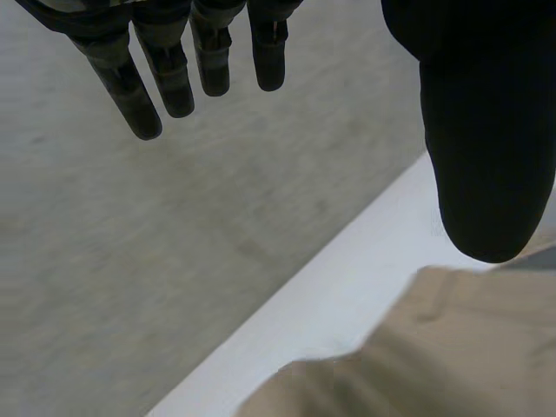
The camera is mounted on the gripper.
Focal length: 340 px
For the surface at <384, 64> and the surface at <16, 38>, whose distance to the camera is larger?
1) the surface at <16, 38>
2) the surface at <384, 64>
2

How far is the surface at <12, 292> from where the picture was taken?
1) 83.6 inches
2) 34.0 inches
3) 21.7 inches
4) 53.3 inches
3

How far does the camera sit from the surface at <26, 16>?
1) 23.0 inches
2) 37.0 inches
1

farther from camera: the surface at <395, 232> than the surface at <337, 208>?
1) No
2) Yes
1

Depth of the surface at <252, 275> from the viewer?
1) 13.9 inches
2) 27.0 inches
2

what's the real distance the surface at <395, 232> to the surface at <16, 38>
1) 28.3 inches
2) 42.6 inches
1

